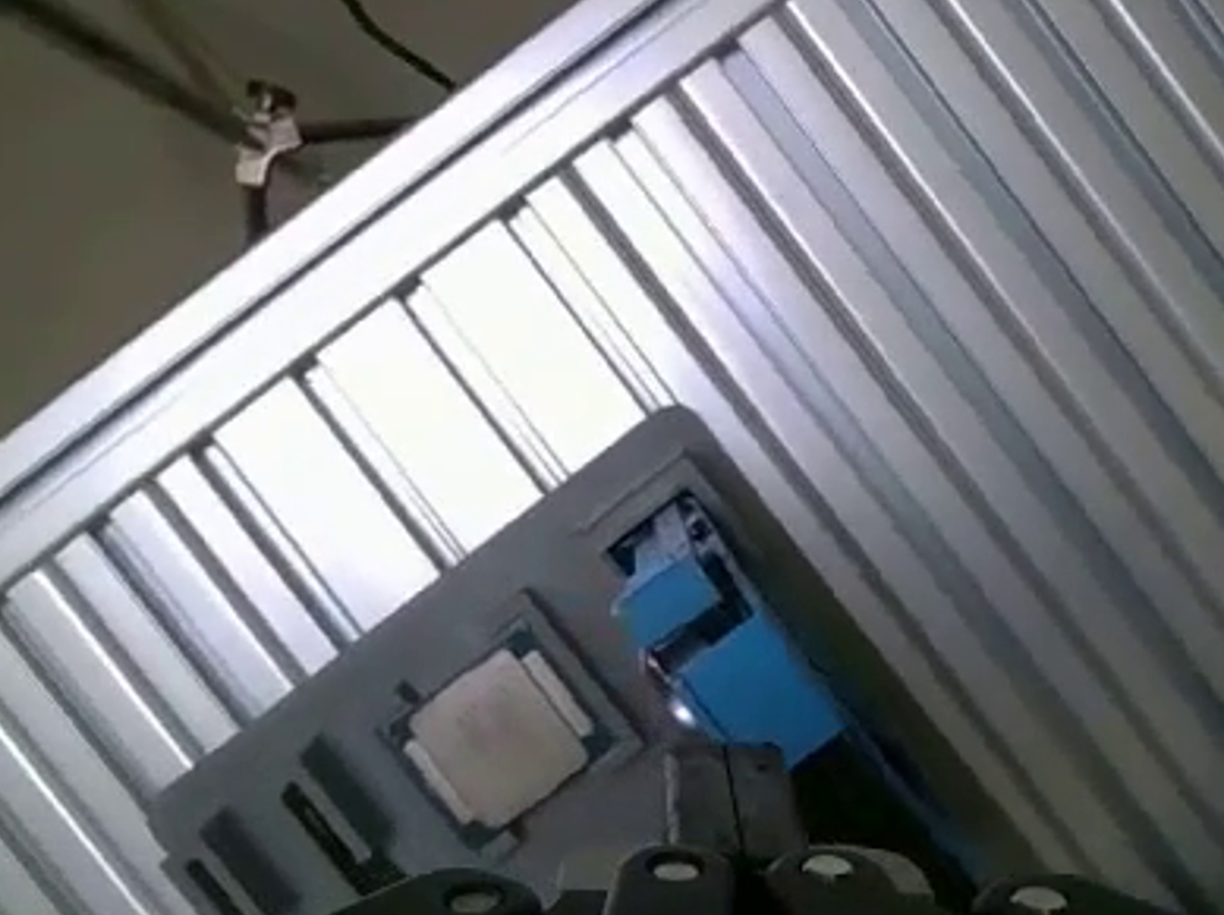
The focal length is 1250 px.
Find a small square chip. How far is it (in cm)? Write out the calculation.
Pixel: (492, 734)
Opposite edges: (446, 685), (539, 804)
Size in the image = √((539 - 446)² + (804 - 685)²) = 151 px
Physical size ≈ 4.4 cm
Distance = focal length × physical size / size in the image = 1250 × 4.4 / 151 = 36.4 cm
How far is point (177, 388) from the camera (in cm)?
37.3
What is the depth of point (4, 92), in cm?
113.3
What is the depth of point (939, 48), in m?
0.37
